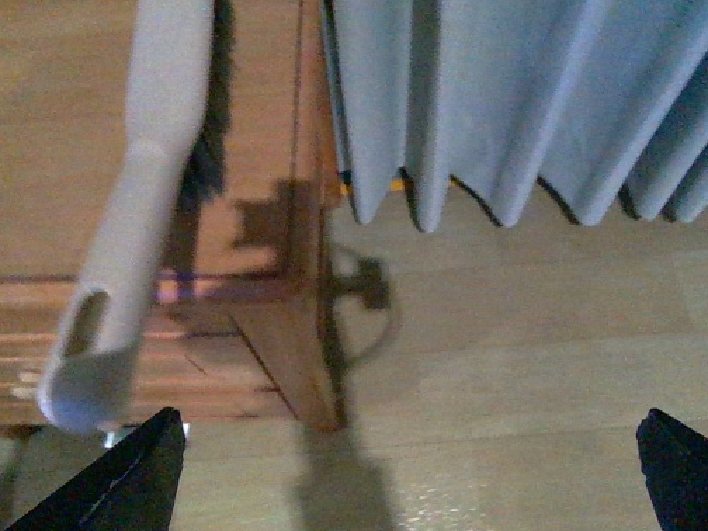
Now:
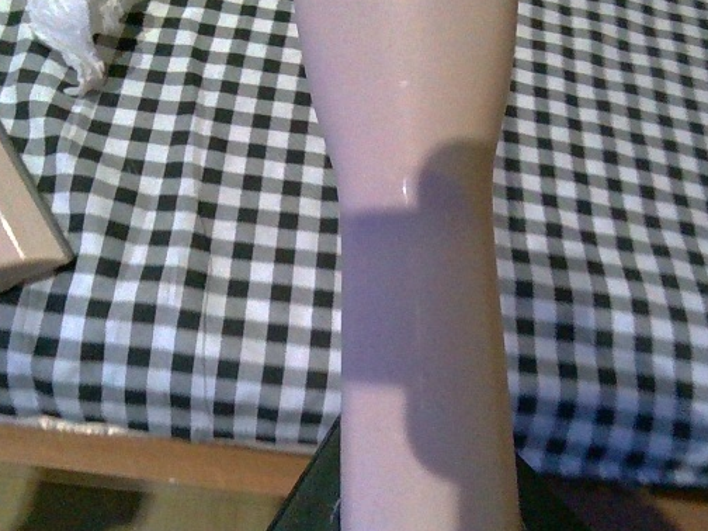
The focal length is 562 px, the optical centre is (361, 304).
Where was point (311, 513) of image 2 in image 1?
on the gripper
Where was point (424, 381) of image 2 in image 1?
moved
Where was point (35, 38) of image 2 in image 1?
out of view
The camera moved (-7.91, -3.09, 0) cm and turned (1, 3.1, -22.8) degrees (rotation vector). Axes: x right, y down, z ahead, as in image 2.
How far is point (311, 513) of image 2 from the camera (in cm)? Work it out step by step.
In image 1: it moves with the camera, so can't triangulate
Depth ≈ 7.8 cm
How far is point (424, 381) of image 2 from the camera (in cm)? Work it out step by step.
In image 1: it moved, so can't triangulate
Depth ≈ 7.4 cm
